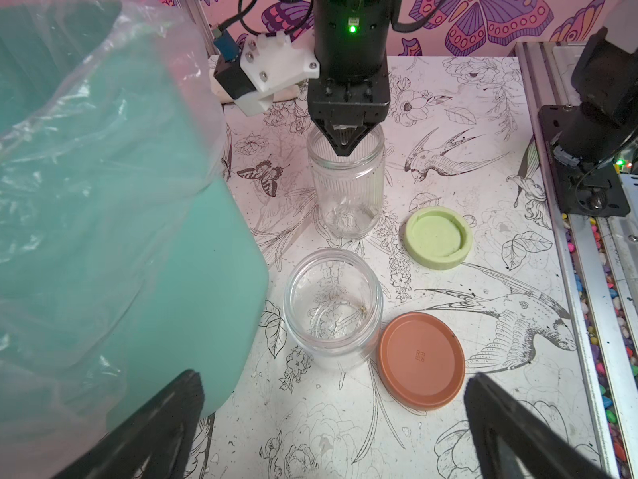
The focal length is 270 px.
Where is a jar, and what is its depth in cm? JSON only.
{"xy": [348, 178], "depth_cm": 28.0}
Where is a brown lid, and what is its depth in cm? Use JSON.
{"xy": [420, 355], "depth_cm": 26.2}
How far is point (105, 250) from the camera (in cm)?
10.8
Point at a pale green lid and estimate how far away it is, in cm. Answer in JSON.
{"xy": [439, 233], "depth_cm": 34.0}
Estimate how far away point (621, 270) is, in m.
0.299
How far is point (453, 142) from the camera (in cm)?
42.9
